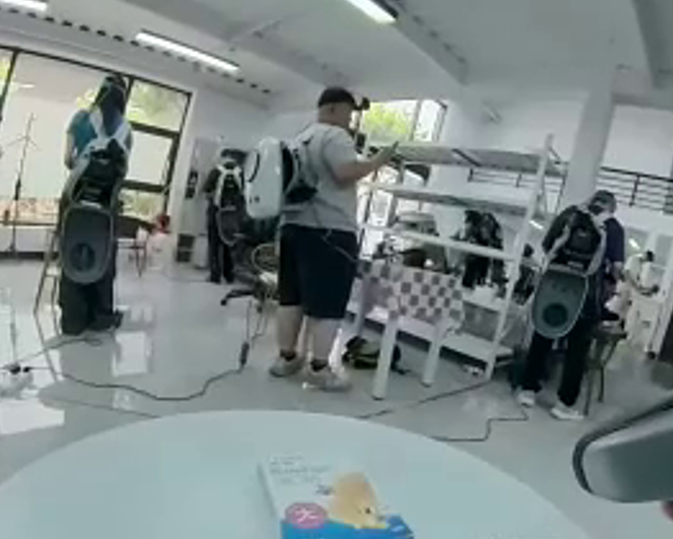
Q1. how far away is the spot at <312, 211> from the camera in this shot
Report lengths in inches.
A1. Approximately 84.1 inches.

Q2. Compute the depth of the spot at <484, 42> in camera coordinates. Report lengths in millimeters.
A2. Its depth is about 3262 millimeters.

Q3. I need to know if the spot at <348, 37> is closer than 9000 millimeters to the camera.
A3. yep

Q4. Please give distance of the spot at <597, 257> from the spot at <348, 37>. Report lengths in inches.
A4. I get 133.8 inches.

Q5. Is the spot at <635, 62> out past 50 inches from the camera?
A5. yep

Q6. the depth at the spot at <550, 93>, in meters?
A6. Estimated at 3.225 meters.

